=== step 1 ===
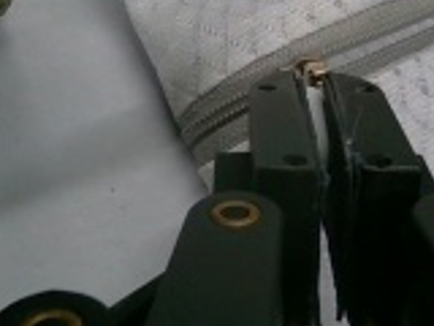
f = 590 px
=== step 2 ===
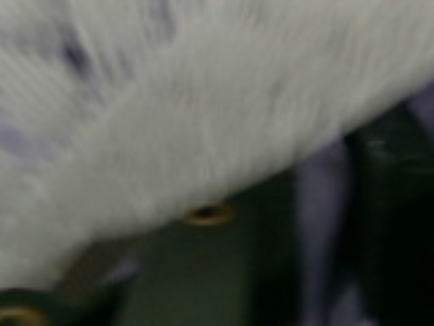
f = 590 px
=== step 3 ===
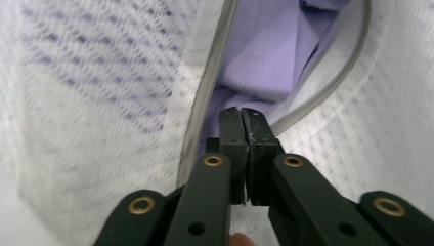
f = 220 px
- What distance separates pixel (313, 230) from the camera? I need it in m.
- 0.047 m
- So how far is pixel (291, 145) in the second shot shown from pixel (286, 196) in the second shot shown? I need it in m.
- 0.012 m
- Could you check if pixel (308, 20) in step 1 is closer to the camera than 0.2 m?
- yes
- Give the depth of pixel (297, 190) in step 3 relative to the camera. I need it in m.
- 0.056 m
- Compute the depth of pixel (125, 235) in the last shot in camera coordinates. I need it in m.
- 0.048 m
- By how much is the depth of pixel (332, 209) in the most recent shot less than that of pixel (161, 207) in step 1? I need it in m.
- 0.066 m
